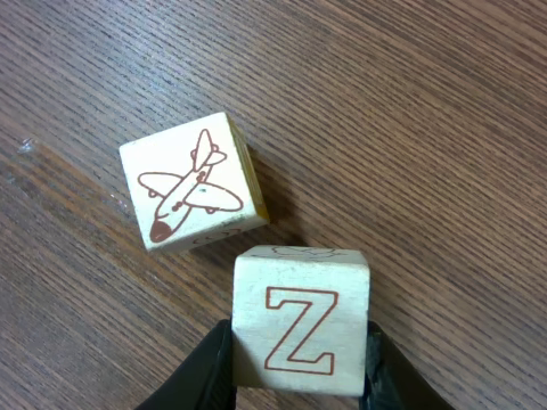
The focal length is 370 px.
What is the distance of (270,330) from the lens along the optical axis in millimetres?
85

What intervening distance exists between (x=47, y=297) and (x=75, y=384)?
1.20 inches

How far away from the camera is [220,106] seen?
0.426 feet

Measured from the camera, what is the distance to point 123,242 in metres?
0.129

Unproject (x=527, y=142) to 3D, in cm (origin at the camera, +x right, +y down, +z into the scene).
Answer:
(8.4, -2.1, 11.6)

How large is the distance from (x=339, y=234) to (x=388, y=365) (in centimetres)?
5.7

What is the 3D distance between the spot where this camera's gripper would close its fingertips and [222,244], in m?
0.044

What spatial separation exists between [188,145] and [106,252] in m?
0.056

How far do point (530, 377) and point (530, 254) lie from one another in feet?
0.126

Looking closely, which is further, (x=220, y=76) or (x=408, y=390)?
(x=220, y=76)

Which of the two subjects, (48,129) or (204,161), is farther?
(48,129)

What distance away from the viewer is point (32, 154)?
137mm

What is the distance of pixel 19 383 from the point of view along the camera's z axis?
0.423ft

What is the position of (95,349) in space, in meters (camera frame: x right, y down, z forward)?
(-0.059, 0.048, 0.127)

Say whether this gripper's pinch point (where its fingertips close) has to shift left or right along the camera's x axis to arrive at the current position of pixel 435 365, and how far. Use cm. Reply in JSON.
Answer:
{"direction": "right", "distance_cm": 4.5}

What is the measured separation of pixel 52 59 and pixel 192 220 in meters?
0.093

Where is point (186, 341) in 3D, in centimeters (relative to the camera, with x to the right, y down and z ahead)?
(-2.8, 4.5, 12.4)

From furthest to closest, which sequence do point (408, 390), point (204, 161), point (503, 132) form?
point (503, 132) → point (204, 161) → point (408, 390)

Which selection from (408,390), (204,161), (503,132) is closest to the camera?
(408,390)

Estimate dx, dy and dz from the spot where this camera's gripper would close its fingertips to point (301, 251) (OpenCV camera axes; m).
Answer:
(0.001, -0.022, 0.009)

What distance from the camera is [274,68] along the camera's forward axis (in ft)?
0.423

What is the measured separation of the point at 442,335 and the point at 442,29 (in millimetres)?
103

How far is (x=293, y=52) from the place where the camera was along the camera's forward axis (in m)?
0.129

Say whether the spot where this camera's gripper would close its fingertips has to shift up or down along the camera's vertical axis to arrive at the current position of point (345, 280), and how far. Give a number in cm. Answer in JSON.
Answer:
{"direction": "up", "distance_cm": 1.7}

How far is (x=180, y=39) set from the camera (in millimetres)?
134

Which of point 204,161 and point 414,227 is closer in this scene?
point 204,161

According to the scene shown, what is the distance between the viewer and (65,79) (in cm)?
13.8
